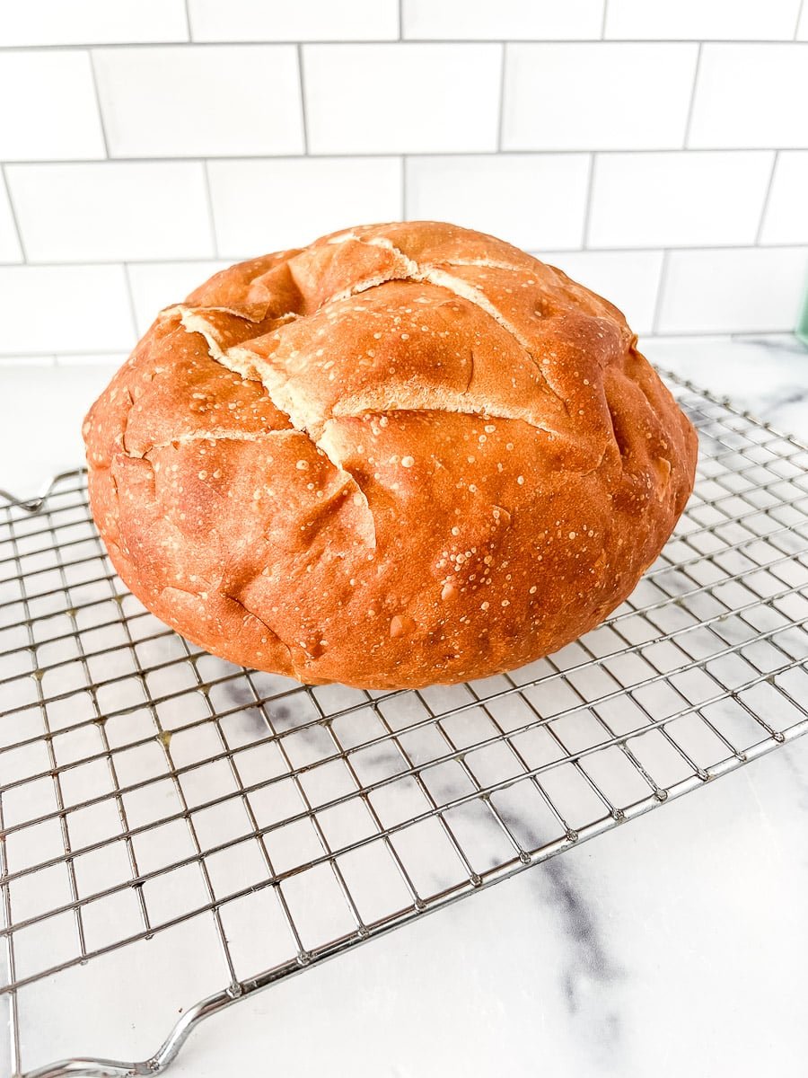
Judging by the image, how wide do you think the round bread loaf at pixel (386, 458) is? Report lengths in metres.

roughly 0.220 metres

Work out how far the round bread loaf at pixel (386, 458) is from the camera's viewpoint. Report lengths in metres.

That's 0.430 metres.

